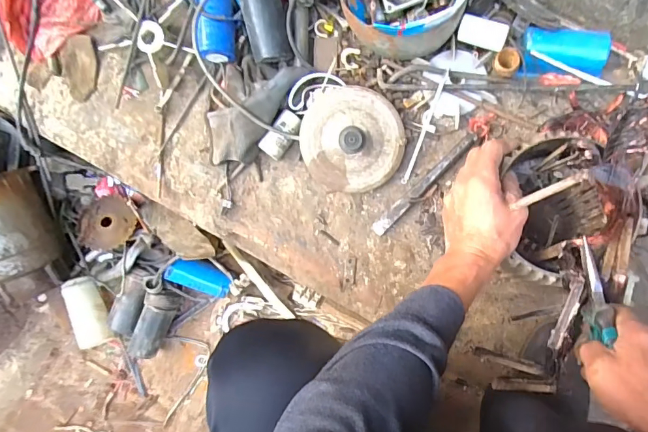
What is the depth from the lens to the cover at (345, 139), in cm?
60.8
